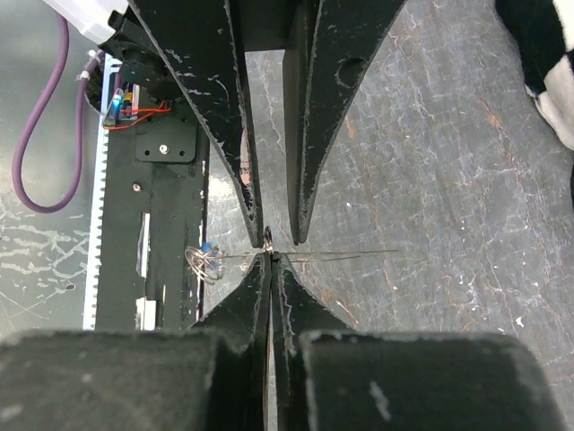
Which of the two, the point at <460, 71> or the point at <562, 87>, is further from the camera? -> point at <460, 71>
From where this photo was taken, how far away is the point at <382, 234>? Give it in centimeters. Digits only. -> 43.9
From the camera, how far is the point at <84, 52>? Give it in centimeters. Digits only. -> 45.5
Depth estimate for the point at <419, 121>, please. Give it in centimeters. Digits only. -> 45.6
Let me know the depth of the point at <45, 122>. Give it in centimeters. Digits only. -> 44.3
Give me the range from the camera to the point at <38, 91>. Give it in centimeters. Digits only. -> 44.8
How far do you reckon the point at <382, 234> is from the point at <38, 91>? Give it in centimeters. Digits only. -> 43.6
